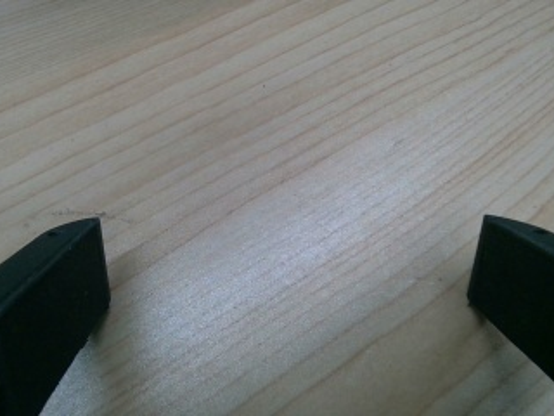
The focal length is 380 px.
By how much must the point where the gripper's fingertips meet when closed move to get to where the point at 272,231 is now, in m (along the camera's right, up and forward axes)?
(-0.002, 0.001, -0.018)

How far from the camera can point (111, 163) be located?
0.10m

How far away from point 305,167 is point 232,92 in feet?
0.11

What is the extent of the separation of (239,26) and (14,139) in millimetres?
80

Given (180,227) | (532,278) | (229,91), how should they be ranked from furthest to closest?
1. (229,91)
2. (180,227)
3. (532,278)

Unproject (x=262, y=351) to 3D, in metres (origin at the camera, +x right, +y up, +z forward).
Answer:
(-0.003, -0.031, 0.082)

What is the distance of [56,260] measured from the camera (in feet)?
0.19

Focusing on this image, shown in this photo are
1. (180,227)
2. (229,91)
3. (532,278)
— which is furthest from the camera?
(229,91)

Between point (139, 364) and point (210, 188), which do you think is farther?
point (210, 188)

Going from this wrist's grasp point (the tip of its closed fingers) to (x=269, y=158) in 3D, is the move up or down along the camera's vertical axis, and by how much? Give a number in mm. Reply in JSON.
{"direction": "up", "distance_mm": 20}

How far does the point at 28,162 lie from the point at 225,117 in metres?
0.06

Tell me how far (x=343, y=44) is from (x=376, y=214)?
0.06 m

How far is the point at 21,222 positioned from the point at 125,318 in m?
0.04

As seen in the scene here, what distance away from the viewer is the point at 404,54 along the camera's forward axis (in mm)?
125

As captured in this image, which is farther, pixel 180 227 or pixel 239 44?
pixel 239 44

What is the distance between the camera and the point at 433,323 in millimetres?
88

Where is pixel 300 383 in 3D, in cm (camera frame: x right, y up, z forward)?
(0.5, -3.7, 8.0)

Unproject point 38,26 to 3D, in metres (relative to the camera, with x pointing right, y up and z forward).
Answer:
(-0.082, 0.063, 0.122)

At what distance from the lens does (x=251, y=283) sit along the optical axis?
8.8cm

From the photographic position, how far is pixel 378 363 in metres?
0.08

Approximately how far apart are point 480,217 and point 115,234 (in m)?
0.09

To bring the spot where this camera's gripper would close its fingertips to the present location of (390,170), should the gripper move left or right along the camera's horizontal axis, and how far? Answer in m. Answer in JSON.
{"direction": "right", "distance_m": 0.029}

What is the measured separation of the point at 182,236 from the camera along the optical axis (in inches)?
3.63

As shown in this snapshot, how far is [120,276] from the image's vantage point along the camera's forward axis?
8.7 cm

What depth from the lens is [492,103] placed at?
0.12 metres

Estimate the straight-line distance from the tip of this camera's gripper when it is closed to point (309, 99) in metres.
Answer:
0.04

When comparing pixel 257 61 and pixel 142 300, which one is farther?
pixel 257 61
